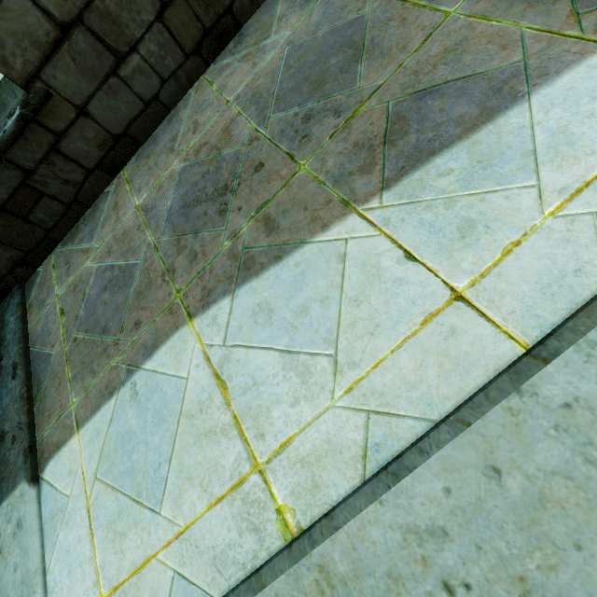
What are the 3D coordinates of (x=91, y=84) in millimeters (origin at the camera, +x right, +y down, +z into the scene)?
(-1725, -1787, 2492)

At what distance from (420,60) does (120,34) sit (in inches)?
92.5

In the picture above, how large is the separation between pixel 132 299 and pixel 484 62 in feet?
8.54

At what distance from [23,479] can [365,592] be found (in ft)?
7.99

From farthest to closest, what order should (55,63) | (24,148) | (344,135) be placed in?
(24,148), (55,63), (344,135)

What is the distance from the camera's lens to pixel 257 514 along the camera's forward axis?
1.33 m

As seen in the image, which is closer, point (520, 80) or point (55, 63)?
point (520, 80)

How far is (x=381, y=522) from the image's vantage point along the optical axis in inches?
40.7

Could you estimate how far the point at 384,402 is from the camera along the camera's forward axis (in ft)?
4.03

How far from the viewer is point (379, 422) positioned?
1.21 metres

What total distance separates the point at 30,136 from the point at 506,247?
11.6 feet

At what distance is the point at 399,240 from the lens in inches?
55.7

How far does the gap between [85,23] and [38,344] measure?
264 cm

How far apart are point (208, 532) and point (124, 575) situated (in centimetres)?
60

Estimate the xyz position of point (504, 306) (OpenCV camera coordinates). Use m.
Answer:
(0.78, 0.03, 1.14)

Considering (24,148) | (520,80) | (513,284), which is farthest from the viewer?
(24,148)

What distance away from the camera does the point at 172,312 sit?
201cm

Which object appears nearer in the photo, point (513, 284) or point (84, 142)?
point (513, 284)

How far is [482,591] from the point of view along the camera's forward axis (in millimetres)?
870

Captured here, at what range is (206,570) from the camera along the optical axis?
135 centimetres

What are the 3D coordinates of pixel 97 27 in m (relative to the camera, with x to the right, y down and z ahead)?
(-1.55, -2.08, 2.29)

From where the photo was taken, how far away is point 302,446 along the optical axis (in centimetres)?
133

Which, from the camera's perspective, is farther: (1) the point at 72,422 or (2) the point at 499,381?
(1) the point at 72,422
